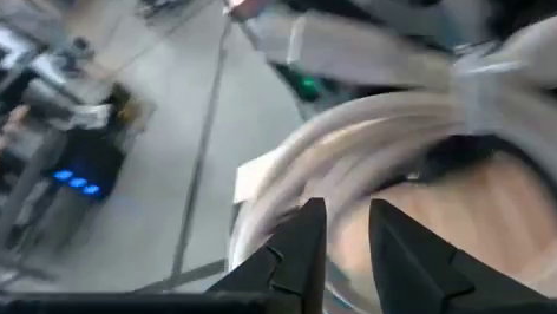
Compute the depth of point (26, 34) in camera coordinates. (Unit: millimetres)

It's roughly 3814mm from the lens.

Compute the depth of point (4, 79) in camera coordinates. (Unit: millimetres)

It's roughly 3341mm from the lens.

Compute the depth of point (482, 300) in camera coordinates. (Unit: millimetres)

It's roughly 53mm from the lens.

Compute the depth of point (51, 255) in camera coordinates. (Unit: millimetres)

It's roughly 3245mm from the lens.

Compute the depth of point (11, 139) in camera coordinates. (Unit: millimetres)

It's roughly 3091mm from the lens.

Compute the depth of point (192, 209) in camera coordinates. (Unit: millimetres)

It's roughly 2544mm from the lens.

